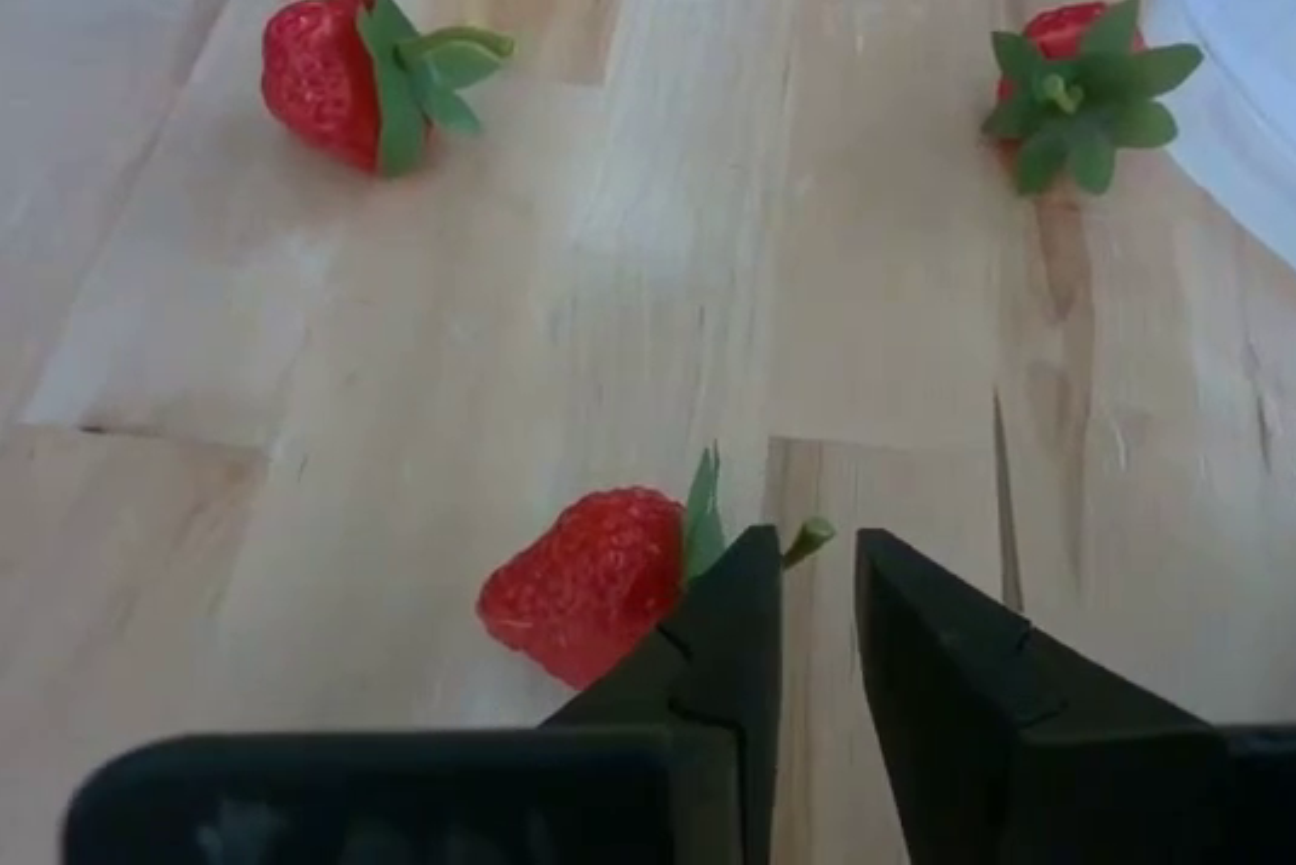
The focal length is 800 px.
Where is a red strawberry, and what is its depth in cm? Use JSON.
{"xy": [572, 587], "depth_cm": 11.5}
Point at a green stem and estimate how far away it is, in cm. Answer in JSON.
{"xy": [810, 539], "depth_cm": 13.7}
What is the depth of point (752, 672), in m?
0.067
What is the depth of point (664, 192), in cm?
16.6
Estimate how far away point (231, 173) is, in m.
0.158
